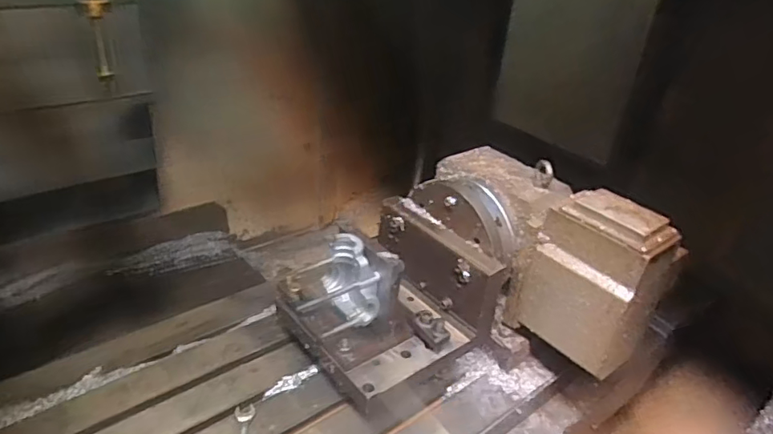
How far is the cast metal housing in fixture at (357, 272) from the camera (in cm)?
94.3
